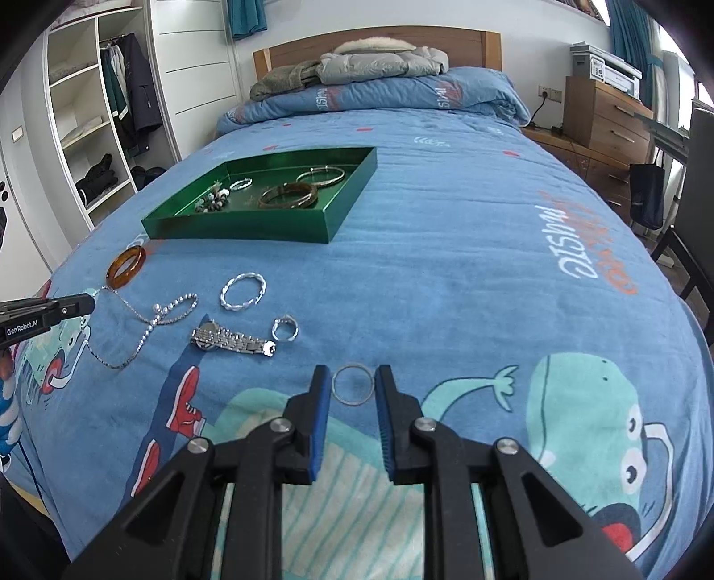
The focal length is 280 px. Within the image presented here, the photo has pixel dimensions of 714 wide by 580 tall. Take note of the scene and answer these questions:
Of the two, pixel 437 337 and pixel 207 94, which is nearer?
pixel 437 337

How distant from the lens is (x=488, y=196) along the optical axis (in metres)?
0.296

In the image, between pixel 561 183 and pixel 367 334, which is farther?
pixel 561 183

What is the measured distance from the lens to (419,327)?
6.75 inches

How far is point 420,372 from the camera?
14.9 cm

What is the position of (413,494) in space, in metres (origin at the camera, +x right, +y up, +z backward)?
(0.028, -0.092, -0.103)

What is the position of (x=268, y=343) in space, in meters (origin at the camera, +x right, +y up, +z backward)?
(-0.056, -0.029, -0.173)

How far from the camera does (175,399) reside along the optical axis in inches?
5.89

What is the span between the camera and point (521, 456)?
0.055 meters

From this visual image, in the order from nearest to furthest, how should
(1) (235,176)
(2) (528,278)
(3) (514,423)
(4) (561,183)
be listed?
(3) (514,423) < (2) (528,278) < (4) (561,183) < (1) (235,176)

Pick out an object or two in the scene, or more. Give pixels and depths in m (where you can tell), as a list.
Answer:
- small ring (286, 328)
- silver watch (230, 341): 0.177 m
- plain silver ring (353, 384)

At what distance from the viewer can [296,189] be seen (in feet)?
1.105

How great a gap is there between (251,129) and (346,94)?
0.461m

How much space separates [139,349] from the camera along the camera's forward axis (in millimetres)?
181

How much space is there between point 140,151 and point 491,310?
1875 mm

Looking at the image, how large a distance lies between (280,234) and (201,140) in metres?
1.696

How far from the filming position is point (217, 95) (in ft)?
4.280

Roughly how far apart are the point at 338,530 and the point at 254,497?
8.3cm
